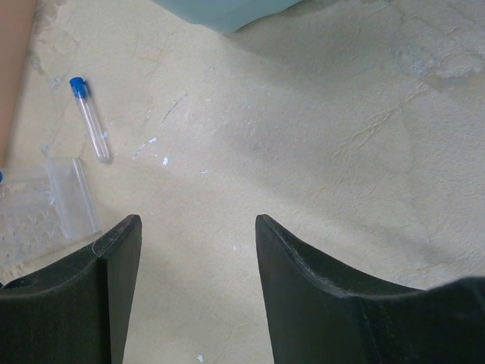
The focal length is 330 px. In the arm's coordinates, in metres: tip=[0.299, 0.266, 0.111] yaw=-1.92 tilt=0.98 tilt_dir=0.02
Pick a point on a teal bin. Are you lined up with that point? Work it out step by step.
Teal bin: at (223, 15)
Spot straight below the gripper: (264, 207)
Gap right in the image ≈ -0.014 m
Gap up in the image ≈ 0.123 m
Image right, in the arm's axes = (cos(yaw), sin(yaw)) = (cos(-1.92), sin(-1.92)) = (-0.342, -0.940)
Image up, in the arm's axes = (-sin(yaw), cos(yaw)) = (0.940, -0.342)
Move = gap right · image right + gap up · image up = -0.014 · (-0.342, -0.940) + 0.123 · (0.940, -0.342) = (0.120, -0.029) m
New position = tip + move = (0.299, 0.266) + (0.120, -0.029) = (0.419, 0.237) m
Distance to move = √(0.120² + (-0.029)²) = 0.123 m
Lined up (within 0.02 m)? 0.123 ≥ 0.02, so no
